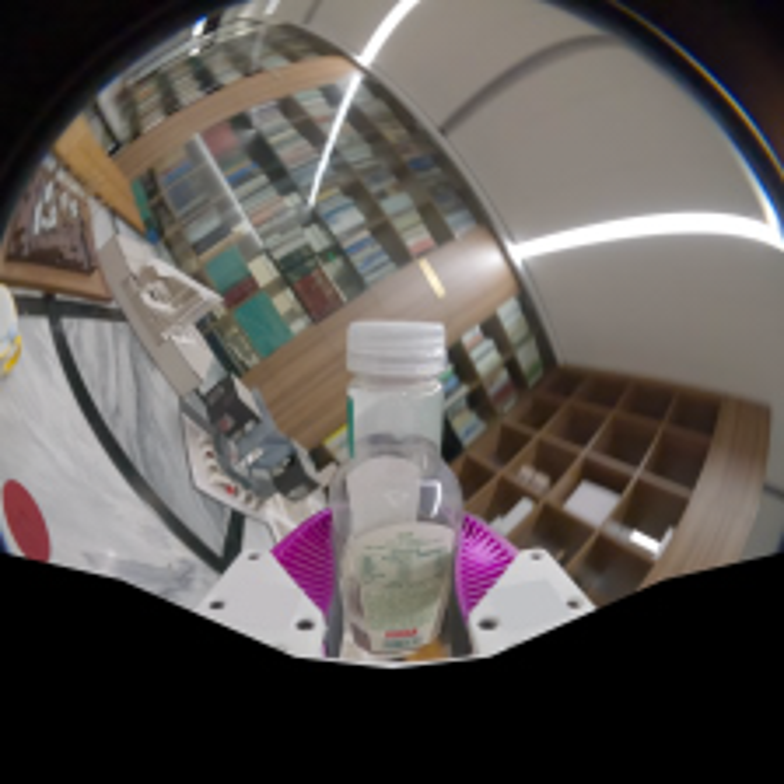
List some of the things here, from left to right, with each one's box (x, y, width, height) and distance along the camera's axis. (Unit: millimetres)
- book: [462, 326, 21, 24], 2662 mm
- wooden cubby shelf: [472, 424, 60, 45], 2910 mm
- wooden cubby shelf: [508, 504, 87, 60], 1957 mm
- wooden cubby shelf: [508, 438, 70, 59], 2394 mm
- wooden cubby shelf: [508, 396, 52, 34], 2991 mm
- book: [514, 340, 28, 45], 2959 mm
- wooden cubby shelf: [546, 402, 60, 46], 2538 mm
- white box: [564, 480, 56, 45], 1799 mm
- wooden cubby shelf: [567, 536, 84, 70], 1475 mm
- wooden cubby shelf: [574, 378, 52, 32], 2537 mm
- wooden cubby shelf: [592, 413, 66, 56], 2064 mm

